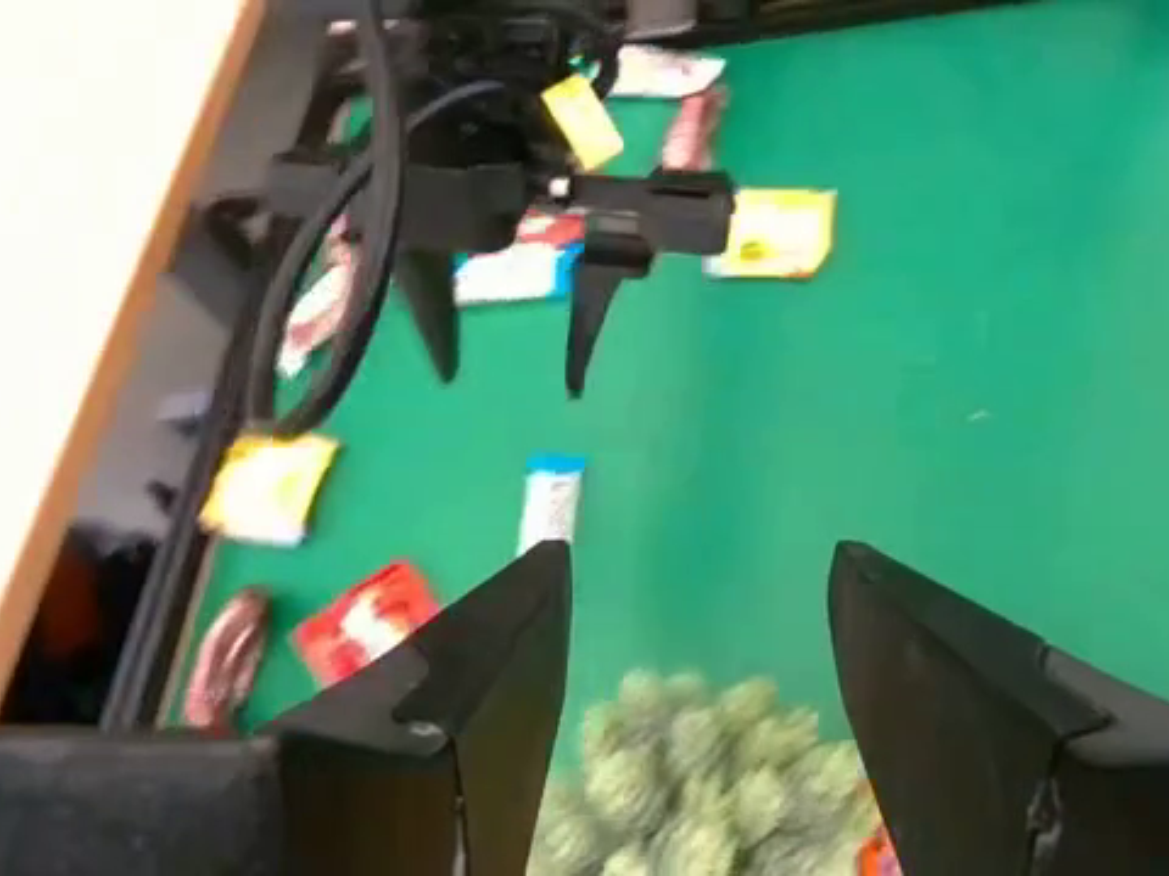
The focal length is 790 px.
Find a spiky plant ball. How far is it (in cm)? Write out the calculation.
Pixel: (627, 789)
Opposite edges: (592, 810), (662, 775)
Size in the image = √((662 − 592)² + (810 − 775)²) = 78 px
Physical size ≈ 2.8 cm
Depth = focal length × physical size / size in the image = 790 × 2.8 / 78 = 28.4 cm
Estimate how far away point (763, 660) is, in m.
0.408
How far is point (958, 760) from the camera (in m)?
0.068
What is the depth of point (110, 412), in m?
0.590
